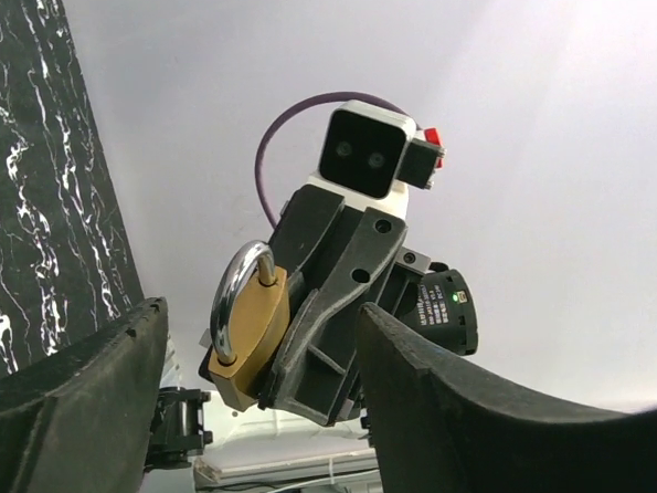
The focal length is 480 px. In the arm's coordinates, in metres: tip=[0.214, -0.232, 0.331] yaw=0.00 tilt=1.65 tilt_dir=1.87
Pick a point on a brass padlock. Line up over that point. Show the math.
Brass padlock: pixel (250, 314)
Where the gripper would land: (258, 310)
Error right in the image ≈ -0.009 m
Error up in the image ≈ -0.013 m
Image right, in the arm's axes = (cos(yaw), sin(yaw)) = (cos(0.00), sin(0.00)) = (1.000, 0.000)
Image up, in the arm's axes = (-sin(yaw), cos(yaw)) = (0.000, 1.000)
Move = error right × image right + error up × image up = -0.009 × (1.000, 0.000) + (-0.013) × (0.000, 1.000) = (-0.009, -0.013) m
New position = tip + move = (0.214, -0.232) + (-0.009, -0.013) = (0.205, -0.245) m
Length of the move = √((-0.009)² + (-0.013)²) = 0.016 m
Already lined up (within 0.02 m)? 0.016 < 0.02, so yes
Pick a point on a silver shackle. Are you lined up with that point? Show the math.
Silver shackle: pixel (253, 254)
Where the gripper would land: (258, 310)
Error right in the image ≈ -0.025 m
Error up in the image ≈ -0.009 m, after correcting for the viewing angle (in raw pixels, the point is above the landing spot)
Image right, in the arm's axes = (cos(yaw), sin(yaw)) = (cos(0.00), sin(0.00)) = (1.000, 0.000)
Image up, in the arm's axes = (-sin(yaw), cos(yaw)) = (0.000, 1.000)
Move = error right × image right + error up × image up = -0.025 × (1.000, 0.000) + (-0.009) × (0.000, 1.000) = (-0.025, -0.009) m
New position = tip + move = (0.214, -0.232) + (-0.025, -0.009) = (0.189, -0.241) m
Length of the move = √((-0.025)² + (-0.009)²) = 0.027 m
Lined up (within 0.02 m)? 0.027 ≥ 0.02, so no
